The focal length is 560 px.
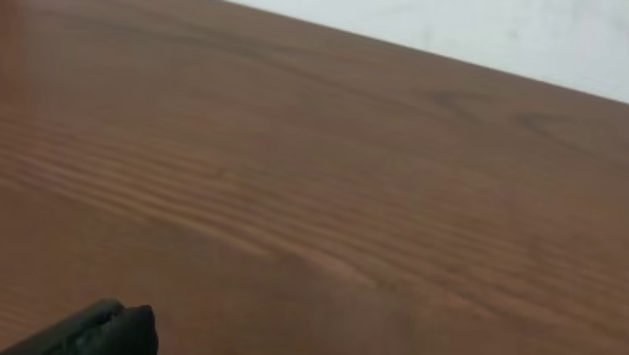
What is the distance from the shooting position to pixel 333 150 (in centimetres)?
42.9

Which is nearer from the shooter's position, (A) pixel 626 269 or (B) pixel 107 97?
(A) pixel 626 269

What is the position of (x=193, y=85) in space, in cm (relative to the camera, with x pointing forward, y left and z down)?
(48.1, 9.7, -7.7)

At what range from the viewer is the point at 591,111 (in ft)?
1.743

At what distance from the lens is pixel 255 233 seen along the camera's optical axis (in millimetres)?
351

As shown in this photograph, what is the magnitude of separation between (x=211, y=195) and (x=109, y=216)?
0.192 ft

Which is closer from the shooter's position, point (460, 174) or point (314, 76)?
point (460, 174)

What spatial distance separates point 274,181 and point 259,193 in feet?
0.055

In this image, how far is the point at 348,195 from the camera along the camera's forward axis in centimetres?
38.8

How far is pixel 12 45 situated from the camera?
50.0cm

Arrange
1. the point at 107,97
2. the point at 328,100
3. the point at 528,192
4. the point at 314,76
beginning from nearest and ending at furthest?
1. the point at 528,192
2. the point at 107,97
3. the point at 328,100
4. the point at 314,76

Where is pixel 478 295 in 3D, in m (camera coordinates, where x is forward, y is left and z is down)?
(0.325, -0.097, 0.070)

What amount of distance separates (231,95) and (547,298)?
292mm

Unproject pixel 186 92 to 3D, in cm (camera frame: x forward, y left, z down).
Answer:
(47.2, 10.1, -7.0)

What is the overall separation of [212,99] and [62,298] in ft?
0.683

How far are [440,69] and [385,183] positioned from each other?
0.706 feet

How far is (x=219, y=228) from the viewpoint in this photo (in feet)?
1.157

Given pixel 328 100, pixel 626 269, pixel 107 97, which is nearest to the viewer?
pixel 626 269

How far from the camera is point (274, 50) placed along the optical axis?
1.817ft

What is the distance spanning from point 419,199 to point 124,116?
0.224 metres

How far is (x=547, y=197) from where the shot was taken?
1.339 ft

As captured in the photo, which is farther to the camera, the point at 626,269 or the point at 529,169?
the point at 529,169

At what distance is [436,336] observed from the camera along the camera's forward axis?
0.985 ft
